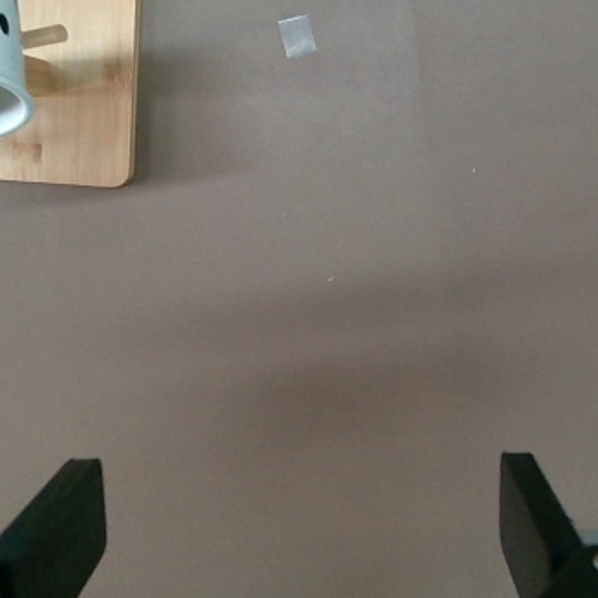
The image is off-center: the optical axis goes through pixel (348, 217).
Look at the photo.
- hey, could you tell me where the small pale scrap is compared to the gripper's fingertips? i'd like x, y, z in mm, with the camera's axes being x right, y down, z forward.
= (-31, -210, 363)
